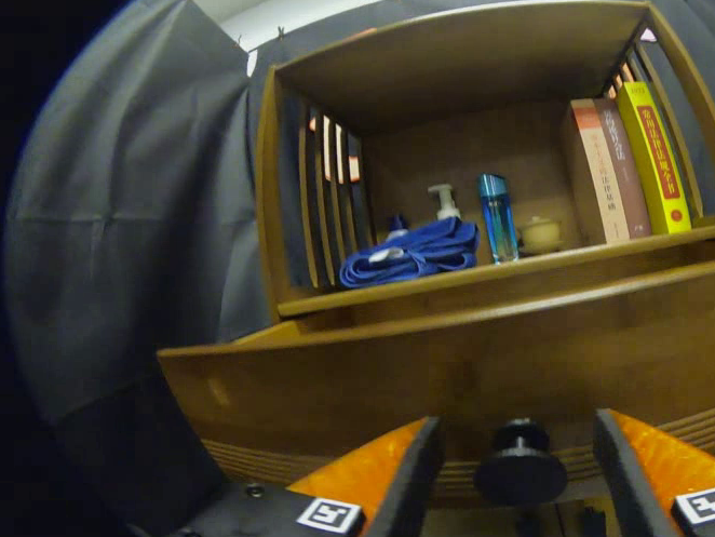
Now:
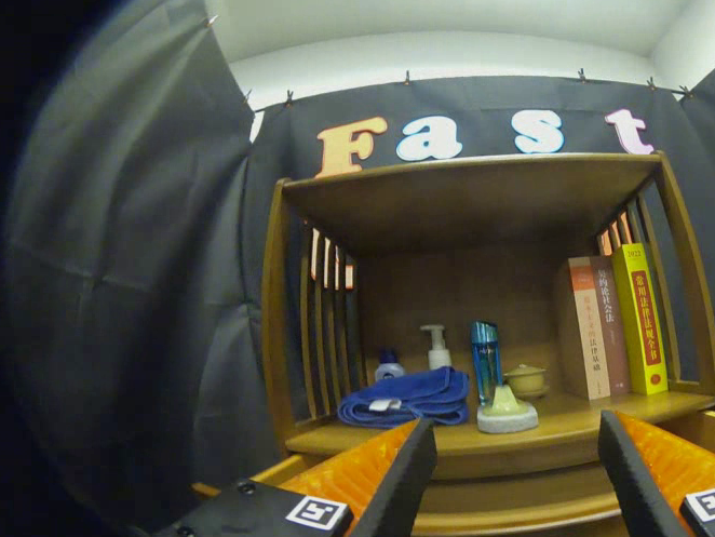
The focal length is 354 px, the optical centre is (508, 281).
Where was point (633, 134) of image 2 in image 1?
hidden
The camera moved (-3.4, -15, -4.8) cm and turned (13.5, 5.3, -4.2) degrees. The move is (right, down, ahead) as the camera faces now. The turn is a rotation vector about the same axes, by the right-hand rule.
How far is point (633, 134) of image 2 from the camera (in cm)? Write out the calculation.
In image 1: hidden, so can't triangulate
Depth ≈ 113.4 cm
